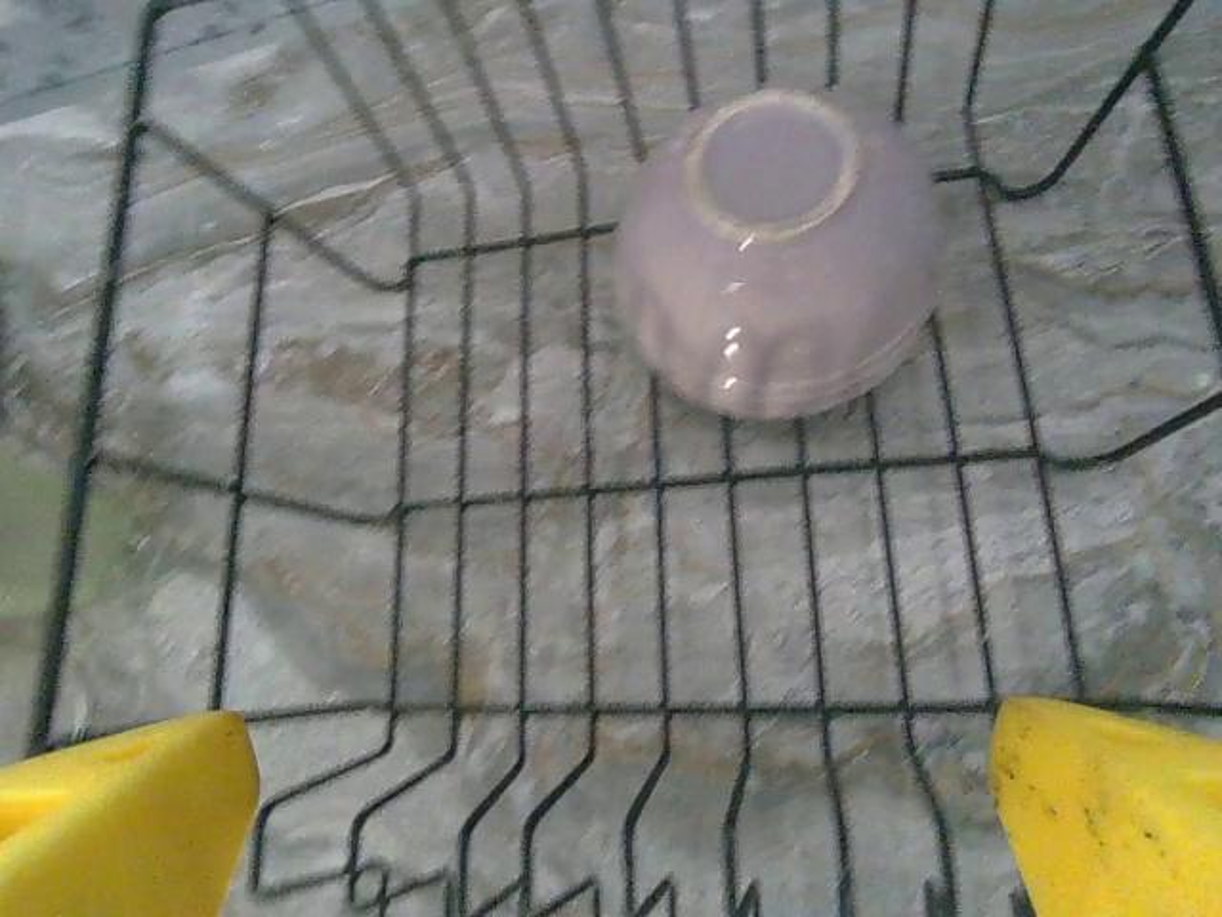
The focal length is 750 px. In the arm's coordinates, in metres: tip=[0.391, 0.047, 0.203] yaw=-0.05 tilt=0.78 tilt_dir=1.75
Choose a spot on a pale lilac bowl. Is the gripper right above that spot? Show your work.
Pale lilac bowl: at (774, 251)
Where the gripper would land: (739, 713)
Error right in the image ≈ 0.027 m
Error up in the image ≈ 0.129 m
Image right, in the arm's axes = (cos(yaw), sin(yaw)) = (cos(-0.05), sin(-0.05)) = (0.999, -0.050)
Image up, in the arm's axes = (-sin(yaw), cos(yaw)) = (0.050, 0.999)
Move = error right × image right + error up × image up = 0.027 × (0.999, -0.050) + 0.129 × (0.050, 0.999) = (0.033, 0.128) m
New position = tip + move = (0.391, 0.047) + (0.033, 0.128) = (0.424, 0.175) m
Length of the move = √(0.033² + 0.128²) = 0.132 m
Lined up (within 0.02 m)? 0.132 ≥ 0.02, so no
